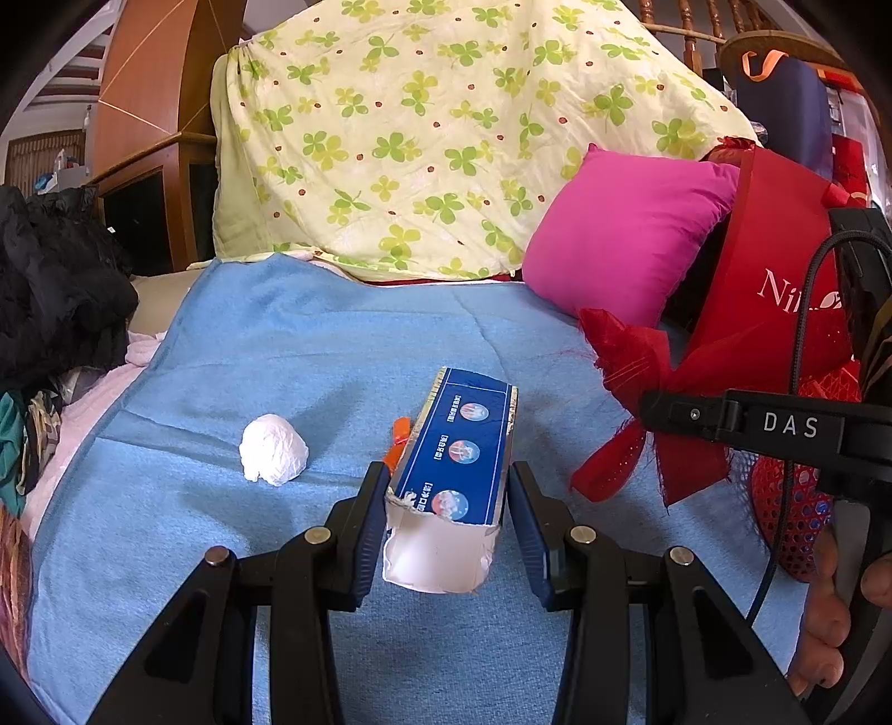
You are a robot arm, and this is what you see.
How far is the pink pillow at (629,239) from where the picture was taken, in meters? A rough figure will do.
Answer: 0.41 meters
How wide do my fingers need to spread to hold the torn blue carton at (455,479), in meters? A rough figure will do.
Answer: 0.04 meters
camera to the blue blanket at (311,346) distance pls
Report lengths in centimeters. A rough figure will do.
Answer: 43 centimeters
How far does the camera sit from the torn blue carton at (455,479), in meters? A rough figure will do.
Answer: 0.11 meters
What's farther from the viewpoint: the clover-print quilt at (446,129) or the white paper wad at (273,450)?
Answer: The clover-print quilt
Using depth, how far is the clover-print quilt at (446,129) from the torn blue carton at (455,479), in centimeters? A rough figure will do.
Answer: 98 centimeters
